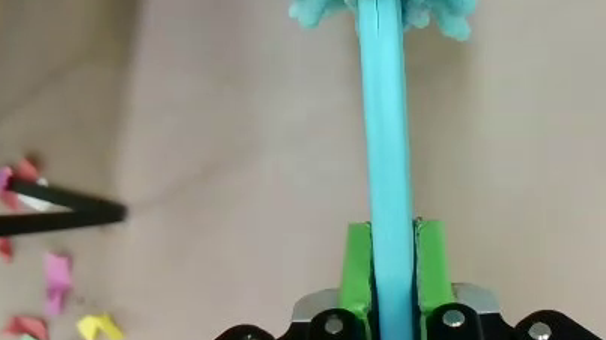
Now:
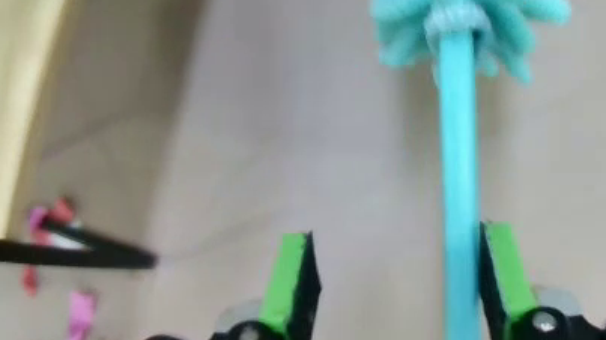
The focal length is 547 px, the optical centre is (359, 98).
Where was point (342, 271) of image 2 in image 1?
[318, 210]
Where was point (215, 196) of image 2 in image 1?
[180, 139]
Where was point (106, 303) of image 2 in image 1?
[80, 263]
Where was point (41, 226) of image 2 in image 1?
[7, 190]
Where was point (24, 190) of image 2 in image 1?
out of view
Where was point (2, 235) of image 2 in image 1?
out of view
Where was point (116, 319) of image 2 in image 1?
[92, 278]
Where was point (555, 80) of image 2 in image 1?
out of view
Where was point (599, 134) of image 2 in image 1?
[589, 47]
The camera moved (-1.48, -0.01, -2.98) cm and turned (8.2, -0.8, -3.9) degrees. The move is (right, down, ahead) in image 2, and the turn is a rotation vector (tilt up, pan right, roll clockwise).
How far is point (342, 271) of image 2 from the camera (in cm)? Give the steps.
Match in image 1: (318, 210)
Lens distortion: small
Without the rotation = (318, 210) rotated by (-8.2, 0.8, 3.9) degrees = (314, 291)
Parallax in x = 314 − 342 = -28 px
Pixels from centre = 314 − 359 = -45 px
Depth = (focal length × move right − pixels from centre × move ahead) / parallax = (547 × (-1.48) − (-45) × (-2.98)) / (-28) = (-809.56 − 134.1) / (-28) = -943.66 / (-28) = 33.7 cm
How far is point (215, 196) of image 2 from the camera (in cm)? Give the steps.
Match in image 1: (180, 139)
Lens distortion: too large to triangulate
Depth by eye ≈ 36.8 cm
